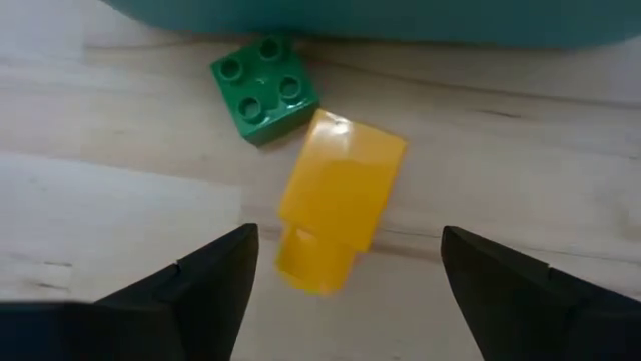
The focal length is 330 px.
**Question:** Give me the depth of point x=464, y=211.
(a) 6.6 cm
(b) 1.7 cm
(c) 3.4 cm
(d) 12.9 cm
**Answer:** d

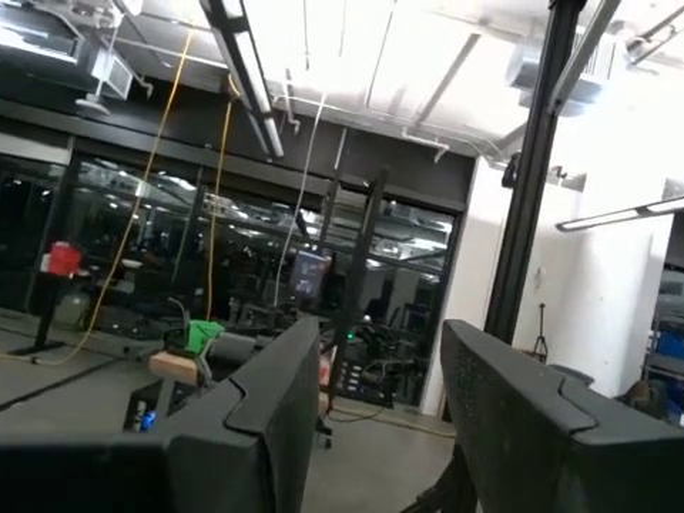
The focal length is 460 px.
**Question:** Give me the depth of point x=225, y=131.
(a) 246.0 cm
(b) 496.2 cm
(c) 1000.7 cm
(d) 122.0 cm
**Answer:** b

